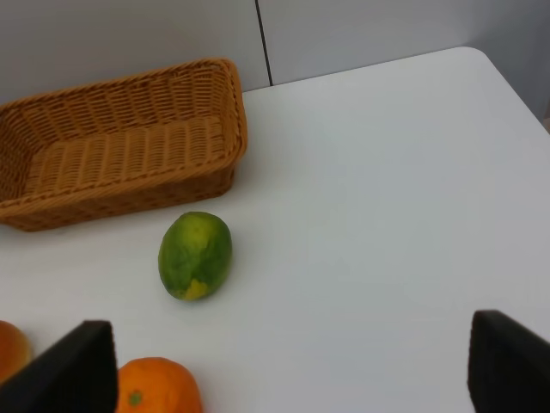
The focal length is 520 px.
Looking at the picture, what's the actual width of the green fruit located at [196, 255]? Just about 6.4 centimeters.
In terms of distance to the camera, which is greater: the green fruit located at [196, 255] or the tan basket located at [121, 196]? The tan basket is farther.
